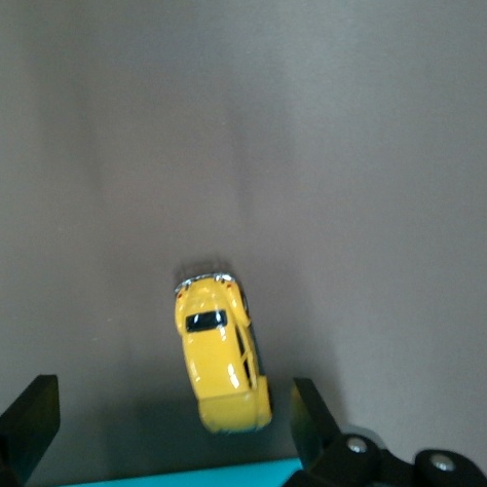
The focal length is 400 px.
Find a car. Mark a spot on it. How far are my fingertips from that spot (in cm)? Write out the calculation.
Where the fingertips would meet: at (178, 386), depth ≈ 16.4 cm
Car: at (213, 316), depth ≈ 24.0 cm
Forward = object depth − fingertip depth = 24.0 − 16.4 = 7.6 cm
Right of the fingertips ≈ 1.6 cm
Down from the fingertips ≈ -1.5 cm
Distance = √(forward² + right² + down²) = √(7.6² + 1.6² + (-1.5)²) = 7.9 cm
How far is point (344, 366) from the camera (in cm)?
26.6
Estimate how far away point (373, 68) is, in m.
0.232
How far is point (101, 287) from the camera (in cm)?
28.5
